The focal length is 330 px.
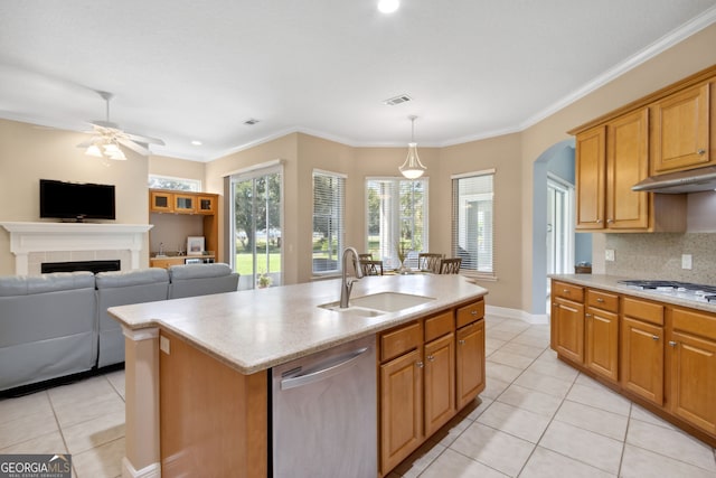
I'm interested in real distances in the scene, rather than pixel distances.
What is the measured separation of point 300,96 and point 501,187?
11.3 ft

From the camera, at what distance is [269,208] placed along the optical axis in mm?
5949

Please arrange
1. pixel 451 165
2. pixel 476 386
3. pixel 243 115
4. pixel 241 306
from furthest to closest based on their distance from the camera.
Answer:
pixel 451 165 > pixel 243 115 > pixel 476 386 > pixel 241 306

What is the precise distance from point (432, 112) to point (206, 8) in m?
3.05

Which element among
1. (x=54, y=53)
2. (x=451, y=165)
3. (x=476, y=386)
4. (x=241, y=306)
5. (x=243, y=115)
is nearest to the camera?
(x=241, y=306)

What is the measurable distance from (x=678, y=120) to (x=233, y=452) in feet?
11.8

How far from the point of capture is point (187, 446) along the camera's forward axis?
1.52 metres

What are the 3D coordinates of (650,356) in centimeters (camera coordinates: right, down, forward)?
(217, 87, 243)

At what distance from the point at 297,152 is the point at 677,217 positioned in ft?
15.0

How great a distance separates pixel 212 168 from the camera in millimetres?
7379

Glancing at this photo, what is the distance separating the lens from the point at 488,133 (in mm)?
5449

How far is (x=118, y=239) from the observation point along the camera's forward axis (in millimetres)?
5656

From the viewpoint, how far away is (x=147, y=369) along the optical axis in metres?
1.71

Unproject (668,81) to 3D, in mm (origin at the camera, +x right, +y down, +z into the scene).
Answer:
(2776, -1411, 2926)

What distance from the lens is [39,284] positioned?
266 cm

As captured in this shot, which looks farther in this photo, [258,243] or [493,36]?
[258,243]

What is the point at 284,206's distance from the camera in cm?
542

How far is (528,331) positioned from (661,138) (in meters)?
2.86

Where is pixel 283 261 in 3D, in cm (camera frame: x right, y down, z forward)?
(-124, 37, 546)

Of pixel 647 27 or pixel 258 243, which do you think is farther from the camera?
pixel 258 243

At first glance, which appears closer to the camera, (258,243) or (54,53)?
(54,53)

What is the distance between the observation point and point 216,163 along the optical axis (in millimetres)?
7234

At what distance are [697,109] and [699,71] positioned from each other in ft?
1.18
